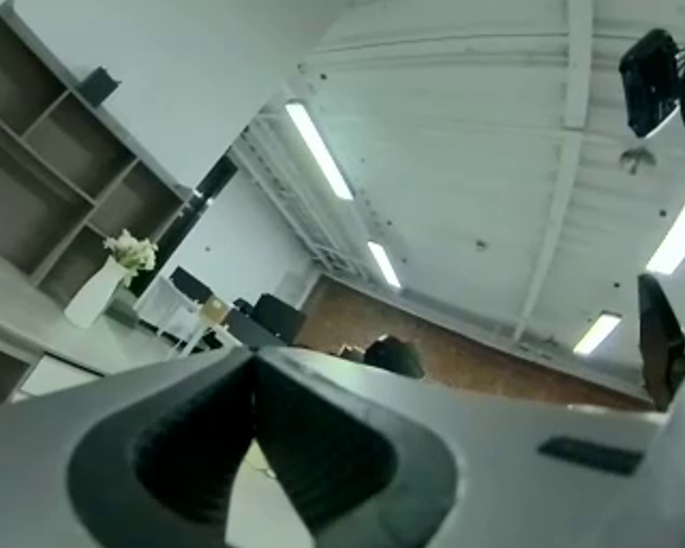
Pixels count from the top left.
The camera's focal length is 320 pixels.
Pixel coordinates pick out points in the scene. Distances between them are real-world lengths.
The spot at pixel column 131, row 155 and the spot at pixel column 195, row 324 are 3.78 metres apart.
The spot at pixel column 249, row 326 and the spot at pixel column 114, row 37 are 2.77 metres apart.
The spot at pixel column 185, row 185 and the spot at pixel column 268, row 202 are 3.83 metres apart.
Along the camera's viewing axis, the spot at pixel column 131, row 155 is 0.85 metres out.
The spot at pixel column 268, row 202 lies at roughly 4.85 metres from the camera.
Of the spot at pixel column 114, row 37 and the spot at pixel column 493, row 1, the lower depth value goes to the spot at pixel column 114, row 37.
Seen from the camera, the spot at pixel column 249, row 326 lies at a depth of 3.13 metres.
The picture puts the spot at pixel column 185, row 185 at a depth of 1.14 metres.
